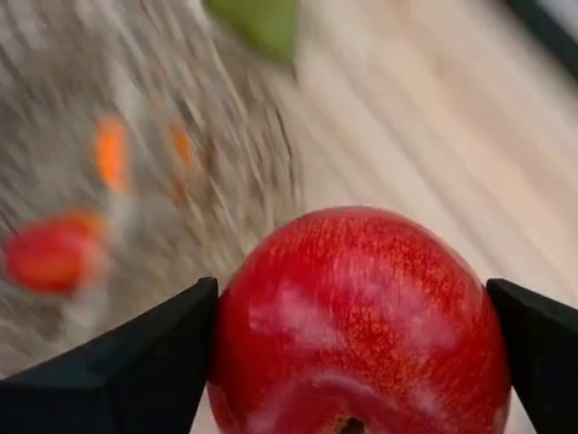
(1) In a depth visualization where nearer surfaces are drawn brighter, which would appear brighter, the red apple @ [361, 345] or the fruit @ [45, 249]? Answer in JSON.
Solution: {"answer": "the red apple"}
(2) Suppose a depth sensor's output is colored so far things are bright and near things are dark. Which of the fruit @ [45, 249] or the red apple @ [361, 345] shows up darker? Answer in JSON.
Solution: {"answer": "the red apple"}
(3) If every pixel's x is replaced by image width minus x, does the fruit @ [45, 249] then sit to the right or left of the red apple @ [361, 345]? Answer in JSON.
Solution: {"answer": "right"}
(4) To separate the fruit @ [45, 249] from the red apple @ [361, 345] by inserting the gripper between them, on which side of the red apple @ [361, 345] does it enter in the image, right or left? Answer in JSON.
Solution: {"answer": "left"}
